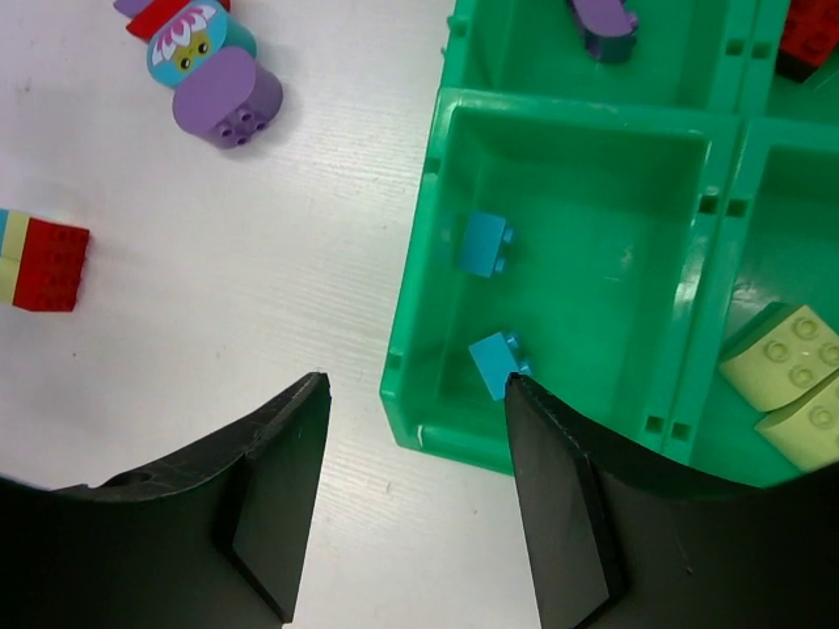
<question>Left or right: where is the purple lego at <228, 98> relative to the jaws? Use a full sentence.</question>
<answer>With the gripper as reference, the purple lego at <228, 98> sits to the left.</answer>
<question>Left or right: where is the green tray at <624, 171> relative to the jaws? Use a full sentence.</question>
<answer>With the gripper as reference, the green tray at <624, 171> sits to the right.</answer>
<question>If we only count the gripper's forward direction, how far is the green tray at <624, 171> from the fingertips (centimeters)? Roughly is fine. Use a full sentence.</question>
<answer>The approach depth from the fingertips to the green tray at <624, 171> is about 14cm.</answer>
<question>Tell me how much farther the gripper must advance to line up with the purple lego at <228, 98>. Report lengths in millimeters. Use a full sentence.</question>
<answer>The remaining forward travel before the fingers are even with the purple lego at <228, 98> is 217mm.</answer>
